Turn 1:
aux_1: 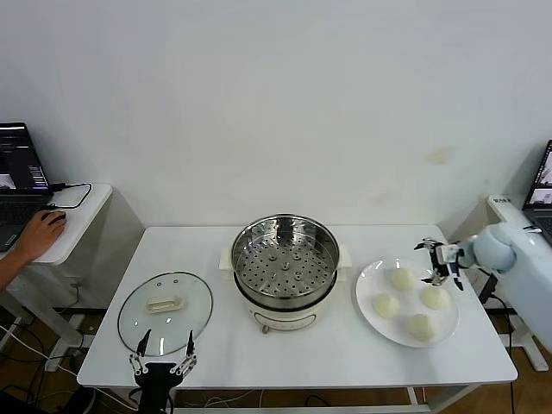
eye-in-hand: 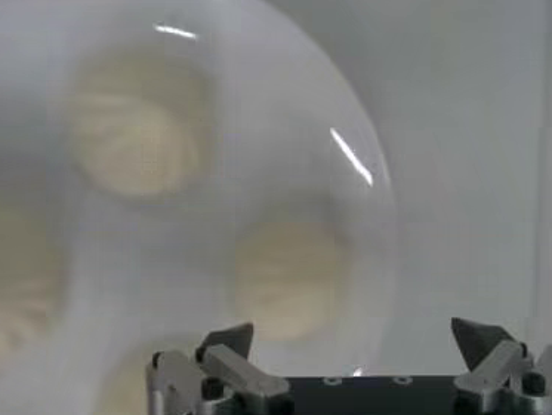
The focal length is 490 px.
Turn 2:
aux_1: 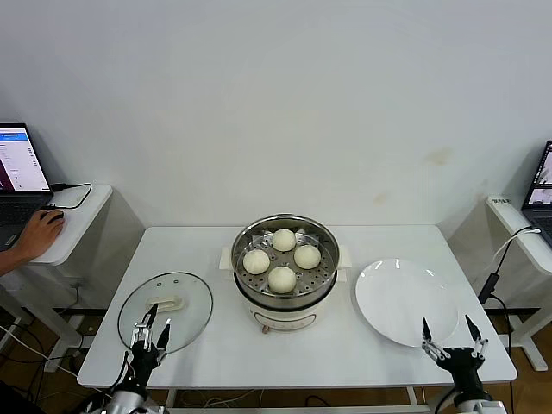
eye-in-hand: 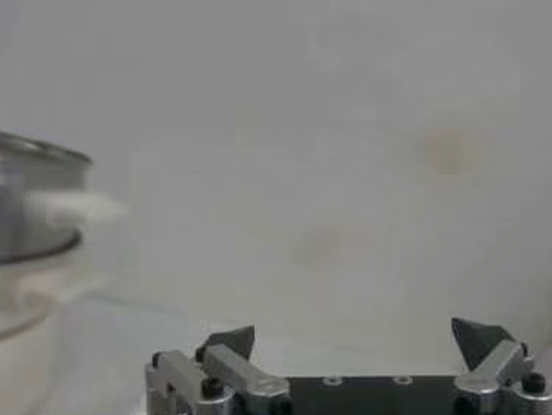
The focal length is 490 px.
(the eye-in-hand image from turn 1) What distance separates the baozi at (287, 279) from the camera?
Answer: 33.0 centimeters
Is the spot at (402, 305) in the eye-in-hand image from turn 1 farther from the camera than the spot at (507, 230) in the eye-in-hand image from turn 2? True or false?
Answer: False
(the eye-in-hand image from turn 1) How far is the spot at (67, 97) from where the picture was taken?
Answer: 27.9 centimeters
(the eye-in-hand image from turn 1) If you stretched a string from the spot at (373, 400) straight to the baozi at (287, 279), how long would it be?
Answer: 18.4 centimeters
